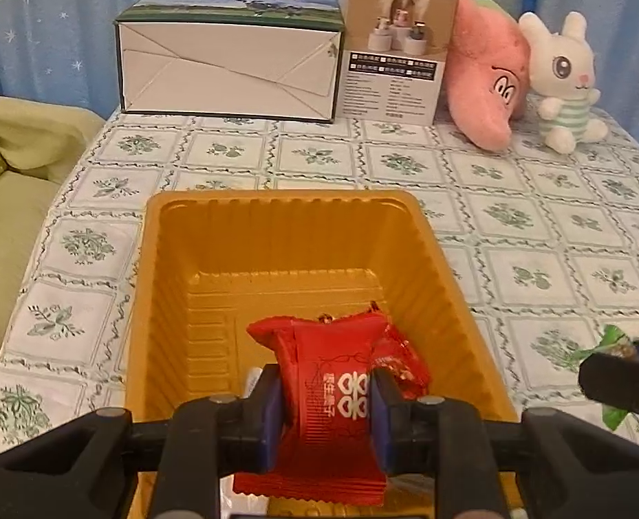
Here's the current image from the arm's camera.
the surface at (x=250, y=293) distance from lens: 0.41 meters
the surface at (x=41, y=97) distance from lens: 1.12 meters
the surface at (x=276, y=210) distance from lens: 0.40 meters
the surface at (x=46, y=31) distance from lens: 1.01 meters
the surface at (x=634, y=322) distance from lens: 0.42 meters
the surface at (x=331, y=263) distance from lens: 0.43 meters
